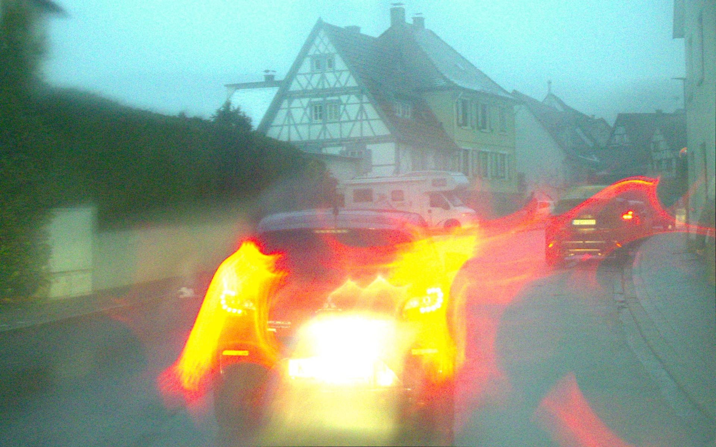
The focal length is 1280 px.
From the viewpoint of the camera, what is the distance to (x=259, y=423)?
7695mm

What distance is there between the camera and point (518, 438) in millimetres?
8264

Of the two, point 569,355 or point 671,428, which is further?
point 569,355

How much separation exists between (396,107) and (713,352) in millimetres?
52515

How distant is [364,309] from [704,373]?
176 inches

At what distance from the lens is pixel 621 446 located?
8117 millimetres

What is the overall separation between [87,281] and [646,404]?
12284 mm

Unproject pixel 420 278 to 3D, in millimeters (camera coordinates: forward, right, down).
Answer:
(7812, 394, 365)

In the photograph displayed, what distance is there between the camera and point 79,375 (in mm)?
19873

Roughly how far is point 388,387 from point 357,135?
5727 cm

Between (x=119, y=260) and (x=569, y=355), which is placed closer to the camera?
(x=569, y=355)

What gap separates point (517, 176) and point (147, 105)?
56569 mm

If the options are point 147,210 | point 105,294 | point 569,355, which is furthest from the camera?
point 147,210

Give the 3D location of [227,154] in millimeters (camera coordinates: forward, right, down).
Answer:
(26921, -2694, -1348)

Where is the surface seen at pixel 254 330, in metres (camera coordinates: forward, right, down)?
(7.79, -0.62, 0.68)

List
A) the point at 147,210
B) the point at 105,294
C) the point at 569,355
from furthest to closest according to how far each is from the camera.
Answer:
the point at 147,210, the point at 105,294, the point at 569,355

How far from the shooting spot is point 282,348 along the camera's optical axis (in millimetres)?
7746

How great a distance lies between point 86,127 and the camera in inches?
794

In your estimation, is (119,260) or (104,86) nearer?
(104,86)

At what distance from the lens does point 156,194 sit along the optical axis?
23.5 meters

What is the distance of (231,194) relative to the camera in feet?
90.1

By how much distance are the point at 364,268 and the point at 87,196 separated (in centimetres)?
1352

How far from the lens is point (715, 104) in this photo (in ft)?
87.7
